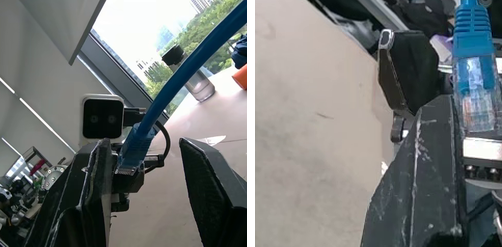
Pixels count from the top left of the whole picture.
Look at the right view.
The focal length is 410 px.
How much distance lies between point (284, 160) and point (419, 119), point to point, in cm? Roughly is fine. 32 cm
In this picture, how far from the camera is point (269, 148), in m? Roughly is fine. 0.38 m
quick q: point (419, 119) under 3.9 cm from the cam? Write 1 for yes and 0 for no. 0
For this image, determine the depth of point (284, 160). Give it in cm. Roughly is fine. 38 cm
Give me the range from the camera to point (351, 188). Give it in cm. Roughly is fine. 42 cm
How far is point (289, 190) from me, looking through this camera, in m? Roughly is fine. 0.36 m
